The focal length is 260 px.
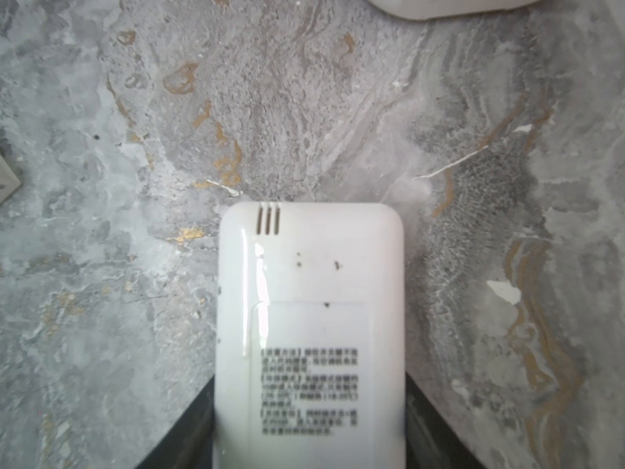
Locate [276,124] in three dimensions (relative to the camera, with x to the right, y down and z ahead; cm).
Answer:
(-1.6, -4.4, 11.1)

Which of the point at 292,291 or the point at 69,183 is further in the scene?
the point at 69,183

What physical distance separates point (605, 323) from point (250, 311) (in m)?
0.129

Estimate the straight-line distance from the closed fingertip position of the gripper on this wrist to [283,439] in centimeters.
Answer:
2.7

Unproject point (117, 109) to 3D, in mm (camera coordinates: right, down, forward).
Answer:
(-86, -52, 113)

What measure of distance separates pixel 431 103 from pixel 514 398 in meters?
0.111

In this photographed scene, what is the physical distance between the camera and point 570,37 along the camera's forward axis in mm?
112

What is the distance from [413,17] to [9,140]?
0.182 m

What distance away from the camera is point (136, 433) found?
9.9 cm

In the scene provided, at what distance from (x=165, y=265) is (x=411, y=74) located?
0.127 meters

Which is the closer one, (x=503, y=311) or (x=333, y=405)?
(x=333, y=405)

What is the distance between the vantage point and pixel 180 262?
106 millimetres

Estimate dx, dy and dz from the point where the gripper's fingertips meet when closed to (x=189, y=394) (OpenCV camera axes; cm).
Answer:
(-4.4, 0.8, 0.5)

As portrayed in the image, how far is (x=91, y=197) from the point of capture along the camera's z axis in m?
0.109

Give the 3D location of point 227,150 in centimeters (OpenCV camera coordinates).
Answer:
(-3.6, -3.3, 11.0)

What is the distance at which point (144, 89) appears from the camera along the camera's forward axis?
0.373ft

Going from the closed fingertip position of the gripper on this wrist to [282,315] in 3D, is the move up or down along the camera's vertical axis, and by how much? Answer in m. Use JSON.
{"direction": "up", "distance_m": 0.028}

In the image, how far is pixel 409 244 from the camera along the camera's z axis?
0.342ft

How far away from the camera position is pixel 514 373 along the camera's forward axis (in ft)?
0.324

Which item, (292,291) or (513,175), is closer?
(292,291)

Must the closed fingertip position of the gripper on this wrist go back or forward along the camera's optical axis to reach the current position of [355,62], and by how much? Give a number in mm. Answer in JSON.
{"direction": "forward", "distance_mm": 17}

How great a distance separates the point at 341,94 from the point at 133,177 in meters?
0.095

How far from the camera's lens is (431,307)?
10.2 centimetres

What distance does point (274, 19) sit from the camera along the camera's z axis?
11.6 cm

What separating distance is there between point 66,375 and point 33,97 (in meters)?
0.115
